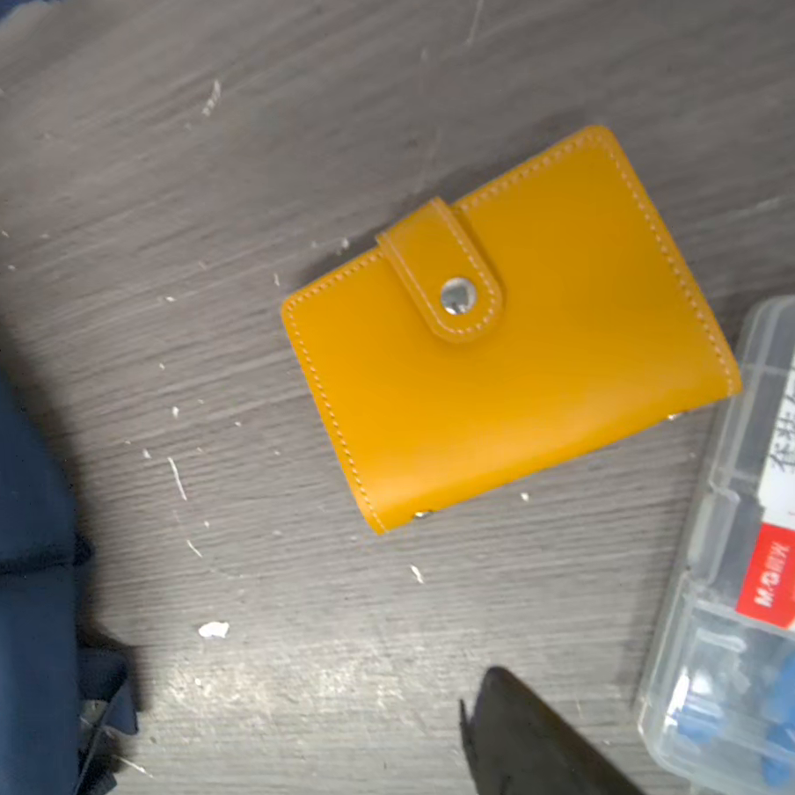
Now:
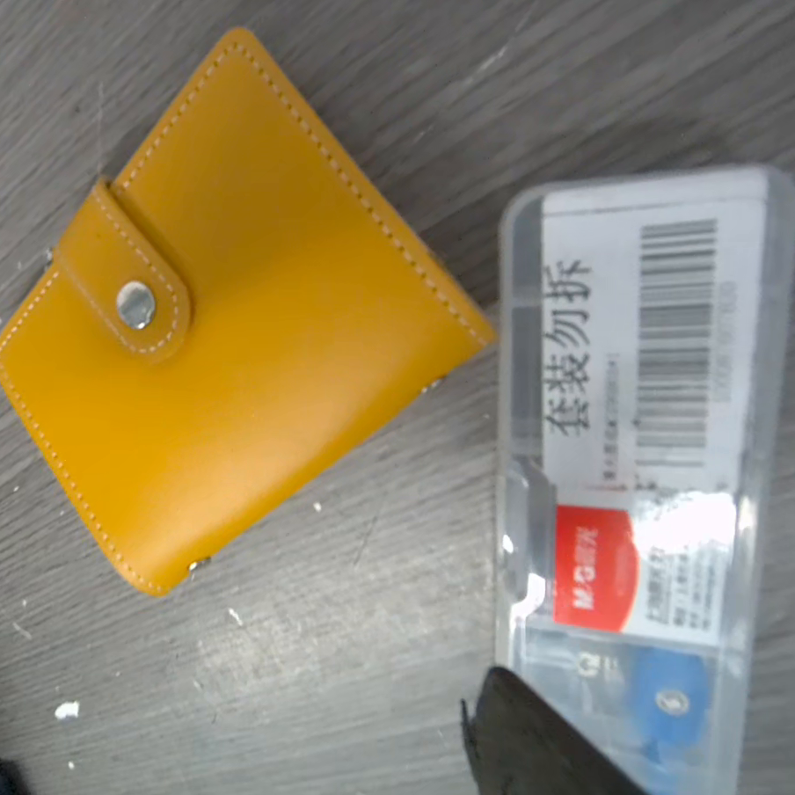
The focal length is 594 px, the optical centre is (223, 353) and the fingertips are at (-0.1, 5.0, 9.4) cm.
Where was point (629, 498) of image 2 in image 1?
out of view
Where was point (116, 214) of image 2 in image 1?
[455, 226]
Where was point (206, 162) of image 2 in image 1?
[546, 209]
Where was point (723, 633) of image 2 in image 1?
out of view
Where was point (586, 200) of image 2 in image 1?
out of view
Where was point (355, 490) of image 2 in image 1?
[563, 489]
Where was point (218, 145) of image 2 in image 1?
[560, 200]
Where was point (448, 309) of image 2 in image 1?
[719, 360]
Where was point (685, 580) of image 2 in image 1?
out of view
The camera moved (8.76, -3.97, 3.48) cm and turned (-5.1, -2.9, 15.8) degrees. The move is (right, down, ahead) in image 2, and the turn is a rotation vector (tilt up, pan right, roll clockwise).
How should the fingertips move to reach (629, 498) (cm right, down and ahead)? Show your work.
In image 1: out of view, so can't triangulate
Estimated depth ~ 10.8 cm
Right of the camera = (x - centre x) * depth / focal length = (629 - 223) * 10.8 / 594 = 7.4 cm
Down from the camera = (y - centre y) * depth / focal length = (498 - 353) * 10.8 / 594 = 2.6 cm
From the fingertips = (right, down, depth) - fingertips = (7.4, 2.6, 10.8) - (-0.1, 5.0, 9.4) = (7.5, -2.4, 1.4) cm
Between the fingers? no
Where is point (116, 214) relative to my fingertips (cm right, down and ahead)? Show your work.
In image 1: (455, 226)
Lens distortion: small
With the camera's turn undone = (455, 226) rotated by (5.1, 2.9, -15.8) degrees = (444, 101)
Parallax in x = 444 - 116 = 328 px
Pixels from centre = 444 - 223 = 221 px
Depth = (focal length * move right - pixels from centre * move ahead) / parallax = (594 * 8.76 - 221 * 3.48) / 328 = (5203.44 - 769.08) / 328 = 4434.36 / 328 = 13.5 cm
Right of the camera ~ -2.4 cm
Down from the camera ~ -3.0 cm
From the fingertips = (right, down, depth) - fingertips = (-2.4, -3.0, 13.5) - (-0.1, 5.0, 9.4) = (-2.3, -8.0, 4.1) cm
Between the fingers? no
